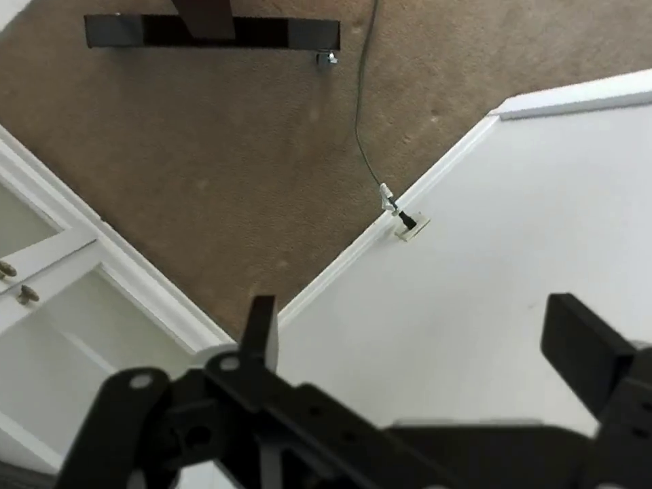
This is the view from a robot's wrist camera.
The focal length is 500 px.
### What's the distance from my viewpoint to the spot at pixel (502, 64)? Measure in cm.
About 168.8 centimeters.

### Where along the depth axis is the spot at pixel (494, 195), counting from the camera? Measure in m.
1.204 meters from the camera.

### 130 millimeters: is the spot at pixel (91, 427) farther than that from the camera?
no

